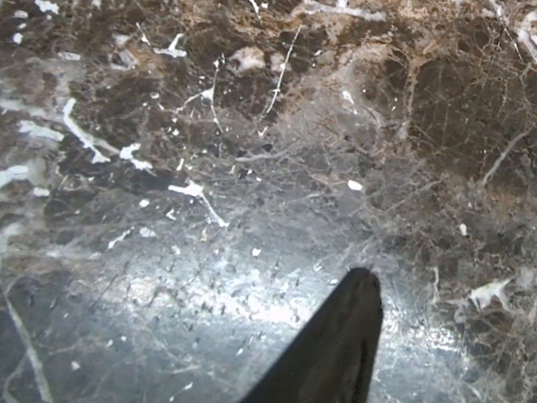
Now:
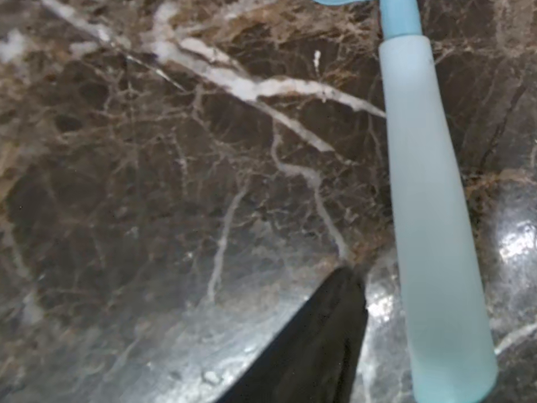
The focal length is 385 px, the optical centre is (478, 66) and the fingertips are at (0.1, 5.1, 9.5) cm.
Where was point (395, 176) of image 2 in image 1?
out of view
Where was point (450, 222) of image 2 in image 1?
out of view
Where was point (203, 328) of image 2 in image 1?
[472, 197]
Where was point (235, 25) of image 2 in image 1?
out of view
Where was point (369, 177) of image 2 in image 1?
out of view
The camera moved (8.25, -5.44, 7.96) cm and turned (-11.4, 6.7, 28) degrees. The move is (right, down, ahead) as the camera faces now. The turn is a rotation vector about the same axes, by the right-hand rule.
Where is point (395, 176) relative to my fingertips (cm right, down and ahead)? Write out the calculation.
In image 1: out of view, so can't triangulate
Estimated depth ≈ 12.1 cm
Right of the camera ≈ -2.6 cm
Down from the camera ≈ 3.2 cm
Offset = (right, down, depth) - fingertips = (-2.6, 3.2, 12.1) - (0.1, 5.1, 9.5) = (-2.7, -1.9, 2.6) cm
Is that point where the fingertips would close? no
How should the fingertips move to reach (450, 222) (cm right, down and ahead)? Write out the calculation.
In image 1: out of view, so can't triangulate
Estimated depth ≈ 11.7 cm
Right of the camera ≈ -0.9 cm
Down from the camera ≈ 4.4 cm
Offset = (right, down, depth) - fingertips = (-0.9, 4.4, 11.7) - (0.1, 5.1, 9.5) = (-1.0, -0.7, 2.2) cm
Is that point where the fingertips would close? no
